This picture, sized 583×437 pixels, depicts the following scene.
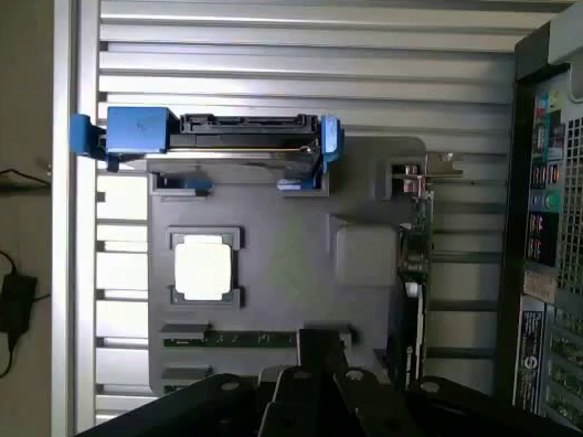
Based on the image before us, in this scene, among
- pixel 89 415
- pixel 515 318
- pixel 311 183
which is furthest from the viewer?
pixel 89 415

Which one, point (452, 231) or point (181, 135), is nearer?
point (181, 135)

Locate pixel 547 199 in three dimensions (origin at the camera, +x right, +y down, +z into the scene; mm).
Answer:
(179, -13, 304)

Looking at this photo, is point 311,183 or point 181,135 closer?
point 181,135

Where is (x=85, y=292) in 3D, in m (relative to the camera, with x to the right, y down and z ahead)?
(-0.169, 0.061, 0.351)

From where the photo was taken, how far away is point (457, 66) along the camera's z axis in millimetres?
345

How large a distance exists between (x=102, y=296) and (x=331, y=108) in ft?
0.79

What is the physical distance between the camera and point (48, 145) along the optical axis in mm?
1217

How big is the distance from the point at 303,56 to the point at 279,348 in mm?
231

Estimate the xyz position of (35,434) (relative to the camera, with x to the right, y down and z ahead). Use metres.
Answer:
(-0.748, 0.632, 1.244)

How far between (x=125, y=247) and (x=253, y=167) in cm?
17.8

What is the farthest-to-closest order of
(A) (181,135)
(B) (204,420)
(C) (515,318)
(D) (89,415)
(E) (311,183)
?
1. (D) (89,415)
2. (C) (515,318)
3. (E) (311,183)
4. (A) (181,135)
5. (B) (204,420)

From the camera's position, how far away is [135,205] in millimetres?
349

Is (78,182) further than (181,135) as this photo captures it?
Yes

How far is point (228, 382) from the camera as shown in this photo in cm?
10.4

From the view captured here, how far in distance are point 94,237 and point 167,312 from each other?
86mm

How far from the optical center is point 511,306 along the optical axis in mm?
332

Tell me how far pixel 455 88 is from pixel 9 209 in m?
1.26

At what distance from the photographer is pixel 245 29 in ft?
1.13

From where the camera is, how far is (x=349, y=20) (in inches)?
13.56

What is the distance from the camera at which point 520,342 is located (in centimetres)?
33.3

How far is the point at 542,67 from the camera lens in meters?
0.29

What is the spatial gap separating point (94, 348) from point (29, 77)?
1.16 m
